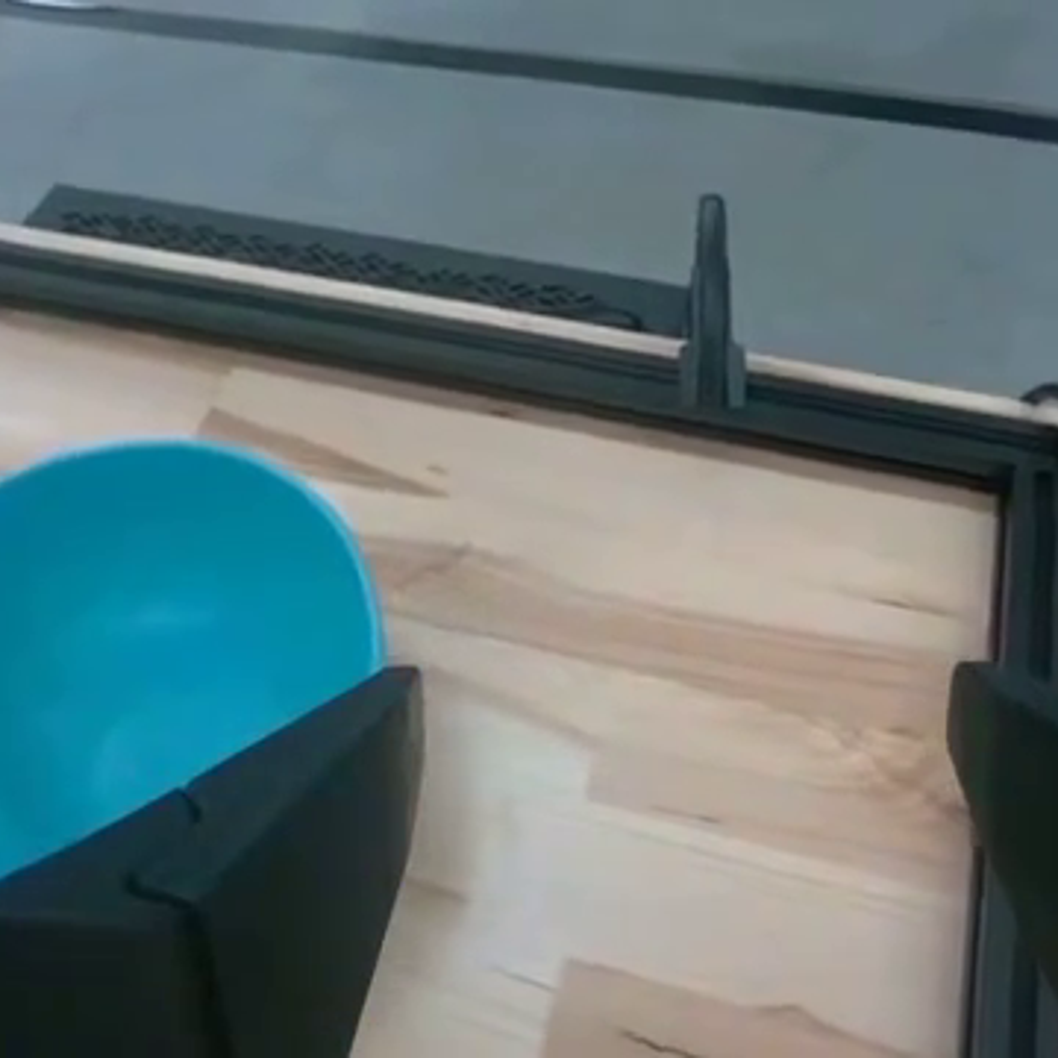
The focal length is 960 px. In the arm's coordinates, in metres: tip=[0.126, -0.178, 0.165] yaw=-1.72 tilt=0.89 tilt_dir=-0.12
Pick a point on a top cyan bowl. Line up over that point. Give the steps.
Top cyan bowl: at (119, 615)
Spot straight below the gripper: (658, 930)
Offset right in the picture: about -0.164 m
Offset up in the picture: about 0.087 m
Picture right, in the arm's axes = (cos(yaw), sin(yaw)) = (cos(-1.72), sin(-1.72)) = (-0.149, -0.989)
Picture up, in the arm's axes = (-sin(yaw), cos(yaw)) = (0.989, -0.149)
Move = offset right * picture right + offset up * picture up = -0.164 * (-0.149, -0.989) + 0.087 * (0.989, -0.149) = (0.110, 0.149) m
Goal = tip + move = (0.126, -0.178) + (0.110, 0.149) = (0.236, -0.029) m
Length of the move = sqrt(0.110^2 + 0.149^2) = 0.185 m
Lined up already (within 0.02 m)? 0.185 >= 0.02, so no
